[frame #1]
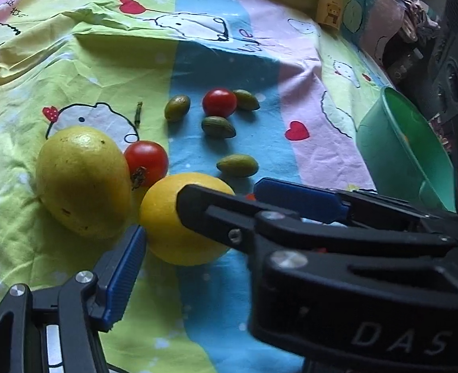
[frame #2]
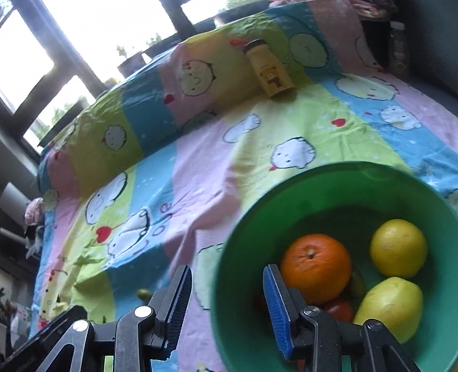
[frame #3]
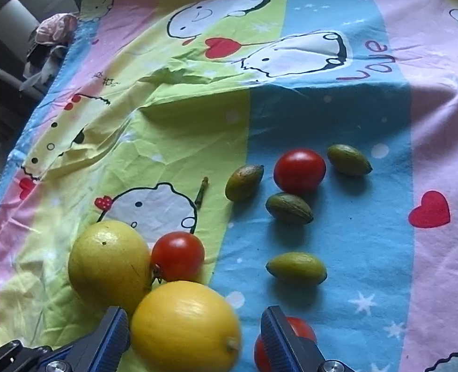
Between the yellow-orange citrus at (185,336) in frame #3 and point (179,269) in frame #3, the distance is 0.071 m.
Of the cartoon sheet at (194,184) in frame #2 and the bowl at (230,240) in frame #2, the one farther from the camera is the cartoon sheet.
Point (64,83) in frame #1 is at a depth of 0.140 m.
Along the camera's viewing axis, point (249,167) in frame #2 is 0.330 m out.
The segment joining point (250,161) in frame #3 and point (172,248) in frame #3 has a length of 0.088 m.
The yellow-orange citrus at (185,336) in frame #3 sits 0.089 m from the camera.
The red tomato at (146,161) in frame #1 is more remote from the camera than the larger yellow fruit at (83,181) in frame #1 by 0.044 m.
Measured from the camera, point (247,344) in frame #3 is 0.140 m away.
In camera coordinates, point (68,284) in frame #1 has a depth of 0.066 m.
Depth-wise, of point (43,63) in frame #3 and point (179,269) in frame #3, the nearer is point (179,269) in frame #3.
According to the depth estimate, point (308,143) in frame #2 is 0.312 m from the camera.
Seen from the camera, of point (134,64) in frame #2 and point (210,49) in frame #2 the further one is point (134,64) in frame #2.
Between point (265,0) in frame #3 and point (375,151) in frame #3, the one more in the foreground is point (375,151) in frame #3.
